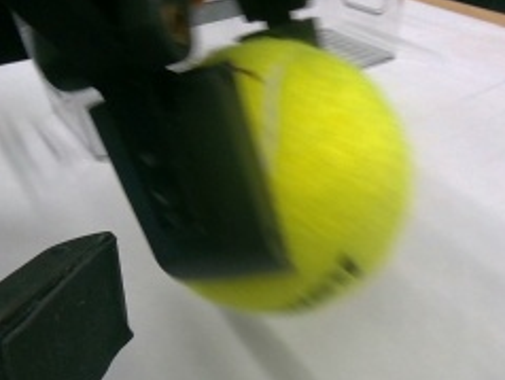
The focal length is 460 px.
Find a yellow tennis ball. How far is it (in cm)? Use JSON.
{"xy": [325, 132], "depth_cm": 9.2}
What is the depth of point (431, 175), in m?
0.248
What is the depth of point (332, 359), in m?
0.163
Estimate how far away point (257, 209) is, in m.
0.080
